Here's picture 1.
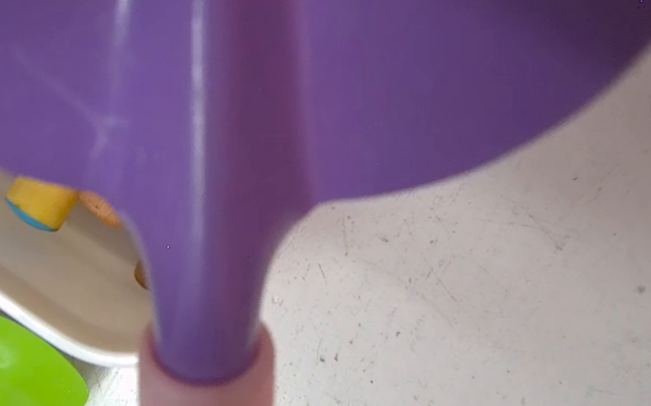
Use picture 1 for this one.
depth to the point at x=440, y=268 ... 24.2 cm
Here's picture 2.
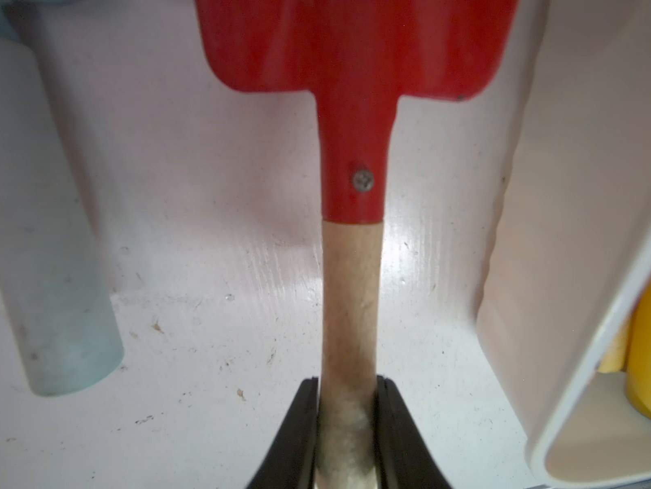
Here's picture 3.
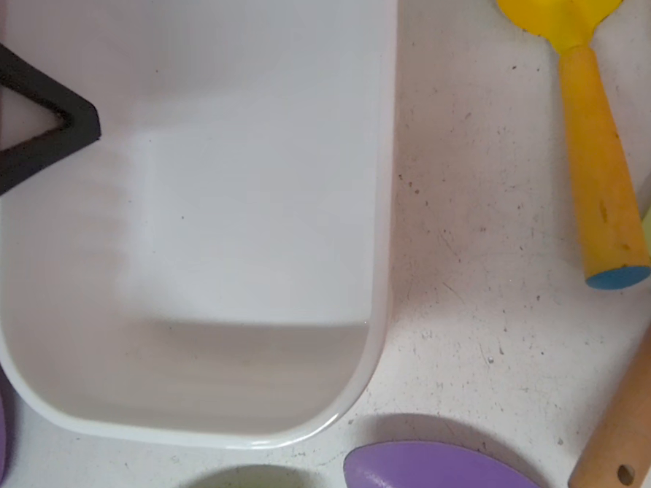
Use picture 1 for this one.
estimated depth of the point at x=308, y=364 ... 24.1 cm
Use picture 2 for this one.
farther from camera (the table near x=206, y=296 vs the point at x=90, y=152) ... the table near x=206, y=296
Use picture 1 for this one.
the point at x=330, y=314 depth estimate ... 24.0 cm
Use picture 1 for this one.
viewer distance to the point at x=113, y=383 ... 23.5 cm
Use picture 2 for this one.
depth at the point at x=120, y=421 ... 17.2 cm
